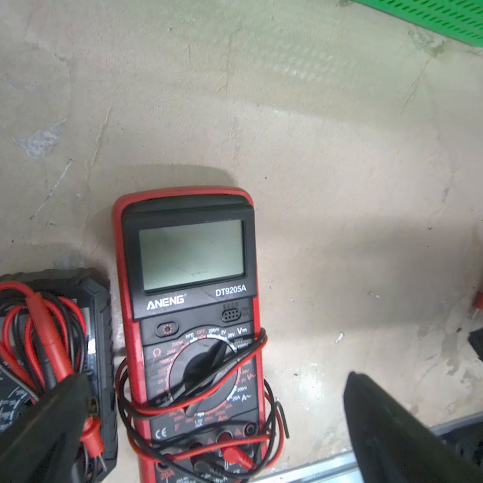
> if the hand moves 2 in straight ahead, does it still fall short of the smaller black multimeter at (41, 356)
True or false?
false
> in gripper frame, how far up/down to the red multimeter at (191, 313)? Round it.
In the gripper's frame, the vertical correction needed to align with the red multimeter at (191, 313) is 2 cm down.
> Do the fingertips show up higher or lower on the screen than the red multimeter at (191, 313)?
The fingertips are lower in the shot.
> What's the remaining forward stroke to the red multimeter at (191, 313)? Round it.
Roughly 6 cm ahead of the tips.
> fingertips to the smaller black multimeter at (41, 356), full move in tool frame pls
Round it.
The gripper should go 9 cm to the left, 2 cm down and 3 cm forward.
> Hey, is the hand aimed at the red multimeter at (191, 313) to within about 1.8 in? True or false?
true
